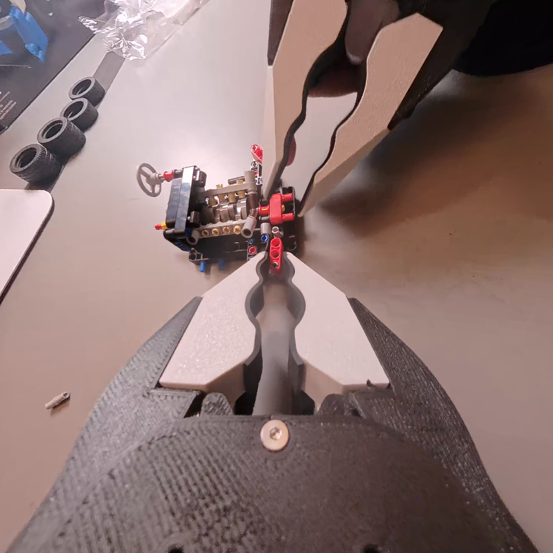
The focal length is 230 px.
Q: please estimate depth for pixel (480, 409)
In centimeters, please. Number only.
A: 12.3
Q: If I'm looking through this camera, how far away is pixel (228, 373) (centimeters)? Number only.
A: 6.7
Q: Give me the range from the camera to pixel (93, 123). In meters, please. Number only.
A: 0.299
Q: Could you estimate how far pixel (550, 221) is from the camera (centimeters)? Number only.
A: 14.6
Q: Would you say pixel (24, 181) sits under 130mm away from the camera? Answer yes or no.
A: no
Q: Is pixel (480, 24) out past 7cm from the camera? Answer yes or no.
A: yes
